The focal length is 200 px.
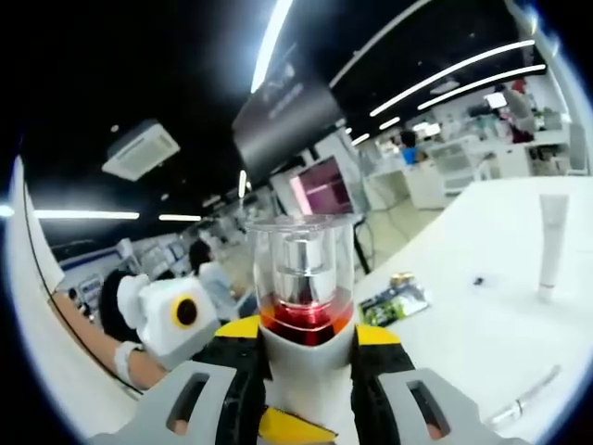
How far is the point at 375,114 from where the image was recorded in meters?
4.164

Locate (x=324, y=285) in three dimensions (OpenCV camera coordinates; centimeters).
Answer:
(0.6, 2.0, 7.3)

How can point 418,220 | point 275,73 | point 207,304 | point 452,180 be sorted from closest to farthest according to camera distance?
point 207,304, point 275,73, point 452,180, point 418,220

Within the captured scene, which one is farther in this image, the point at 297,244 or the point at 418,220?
the point at 418,220

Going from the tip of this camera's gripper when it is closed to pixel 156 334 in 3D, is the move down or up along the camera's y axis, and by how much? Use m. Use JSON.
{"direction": "down", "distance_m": 0.019}

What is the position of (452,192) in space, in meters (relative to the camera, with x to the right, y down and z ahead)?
(1.454, -0.403, 1.567)

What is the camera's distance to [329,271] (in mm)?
74

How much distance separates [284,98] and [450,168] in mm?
1736

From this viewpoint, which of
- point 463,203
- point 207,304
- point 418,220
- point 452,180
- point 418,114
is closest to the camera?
point 207,304

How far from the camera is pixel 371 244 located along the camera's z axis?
2.586 metres

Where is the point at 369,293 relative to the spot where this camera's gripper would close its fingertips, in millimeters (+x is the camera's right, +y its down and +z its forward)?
(146, 102, 348)

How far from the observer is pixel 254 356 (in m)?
0.066

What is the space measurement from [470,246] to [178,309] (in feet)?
2.000

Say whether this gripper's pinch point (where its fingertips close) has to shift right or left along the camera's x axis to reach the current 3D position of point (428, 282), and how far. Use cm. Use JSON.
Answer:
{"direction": "right", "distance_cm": 27.0}

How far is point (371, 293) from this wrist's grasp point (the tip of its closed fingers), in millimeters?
385

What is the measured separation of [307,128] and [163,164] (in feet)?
10.922

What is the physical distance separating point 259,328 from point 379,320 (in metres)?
0.354

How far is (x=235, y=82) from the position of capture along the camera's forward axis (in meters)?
1.844

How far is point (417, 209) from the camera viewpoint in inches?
112.17

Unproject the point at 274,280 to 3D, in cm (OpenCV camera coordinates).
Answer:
(-1.3, 1.9, 7.4)

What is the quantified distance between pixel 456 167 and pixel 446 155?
0.154 metres

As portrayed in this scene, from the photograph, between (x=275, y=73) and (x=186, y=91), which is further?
(x=186, y=91)

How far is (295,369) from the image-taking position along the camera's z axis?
7.8 cm

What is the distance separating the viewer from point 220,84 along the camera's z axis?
1.742 m

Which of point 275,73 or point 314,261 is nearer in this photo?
point 314,261

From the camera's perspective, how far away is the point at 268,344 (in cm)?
8.3

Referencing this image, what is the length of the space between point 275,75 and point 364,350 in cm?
77.3
